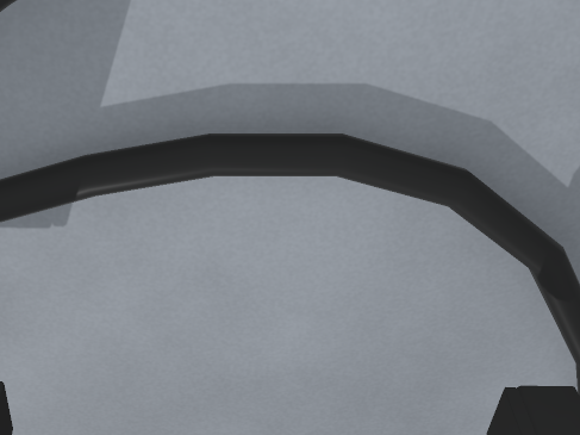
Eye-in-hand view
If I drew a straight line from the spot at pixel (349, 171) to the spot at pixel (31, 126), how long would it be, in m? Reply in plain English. The actual distance between the spot at pixel (349, 171) and the spot at pixel (31, 126) is close to 0.045 metres.
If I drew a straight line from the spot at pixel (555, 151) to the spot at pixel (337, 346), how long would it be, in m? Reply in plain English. The actual distance between the spot at pixel (555, 151) and the spot at pixel (337, 346) is close to 0.050 metres.
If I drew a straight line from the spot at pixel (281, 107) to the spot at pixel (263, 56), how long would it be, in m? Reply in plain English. The actual distance between the spot at pixel (281, 107) and the spot at pixel (263, 56) is close to 0.008 metres.
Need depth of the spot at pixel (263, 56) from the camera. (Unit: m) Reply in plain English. The spot at pixel (263, 56) appears at a camera distance of 0.105 metres.
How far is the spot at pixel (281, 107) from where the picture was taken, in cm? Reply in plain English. The spot at pixel (281, 107) is at a depth of 11.0 centimetres.
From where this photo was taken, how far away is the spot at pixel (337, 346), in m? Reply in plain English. The spot at pixel (337, 346) sits 0.143 metres from the camera.
